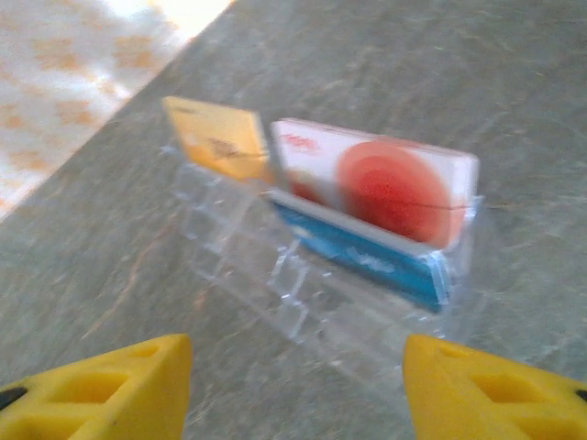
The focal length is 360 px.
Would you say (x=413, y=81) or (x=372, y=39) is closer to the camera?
(x=413, y=81)

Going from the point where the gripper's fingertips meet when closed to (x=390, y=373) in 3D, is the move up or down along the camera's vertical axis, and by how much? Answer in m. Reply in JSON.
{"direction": "down", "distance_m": 0.057}

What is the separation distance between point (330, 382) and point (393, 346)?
0.047 m

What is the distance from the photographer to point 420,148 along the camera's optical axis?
0.120 m

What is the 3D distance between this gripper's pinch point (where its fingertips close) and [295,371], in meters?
0.165

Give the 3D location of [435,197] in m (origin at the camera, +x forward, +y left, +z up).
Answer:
(0.126, -0.049, 0.007)

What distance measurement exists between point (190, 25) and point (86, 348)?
0.409m

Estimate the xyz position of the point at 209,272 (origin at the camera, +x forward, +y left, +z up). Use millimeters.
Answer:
(318, 78, -49)

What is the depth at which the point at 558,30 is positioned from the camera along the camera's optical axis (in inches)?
8.49

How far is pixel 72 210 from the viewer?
1.688 ft

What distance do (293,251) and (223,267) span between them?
0.074m

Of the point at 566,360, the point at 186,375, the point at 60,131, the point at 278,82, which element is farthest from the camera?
the point at 60,131

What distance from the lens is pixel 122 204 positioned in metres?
0.440

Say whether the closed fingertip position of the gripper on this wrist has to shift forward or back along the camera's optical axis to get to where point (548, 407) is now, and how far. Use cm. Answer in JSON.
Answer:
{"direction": "back", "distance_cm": 3.4}

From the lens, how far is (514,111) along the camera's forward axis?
215 mm

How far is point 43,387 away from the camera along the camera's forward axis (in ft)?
0.214

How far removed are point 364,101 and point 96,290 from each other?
1.184 feet

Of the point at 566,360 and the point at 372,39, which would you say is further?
the point at 372,39

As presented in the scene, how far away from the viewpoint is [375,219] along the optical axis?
0.154 m

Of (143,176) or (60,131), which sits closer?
(143,176)

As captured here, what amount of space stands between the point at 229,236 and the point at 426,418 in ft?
0.837

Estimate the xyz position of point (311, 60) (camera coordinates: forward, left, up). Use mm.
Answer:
(329, -13, 145)

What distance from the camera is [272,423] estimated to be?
240mm

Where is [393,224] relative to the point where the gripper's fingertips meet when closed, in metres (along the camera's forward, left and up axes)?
(0.055, -0.040, 0.032)

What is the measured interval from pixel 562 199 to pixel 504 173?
32mm

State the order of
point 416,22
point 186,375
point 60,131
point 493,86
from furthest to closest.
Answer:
point 60,131 → point 416,22 → point 493,86 → point 186,375

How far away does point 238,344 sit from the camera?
27.7 centimetres
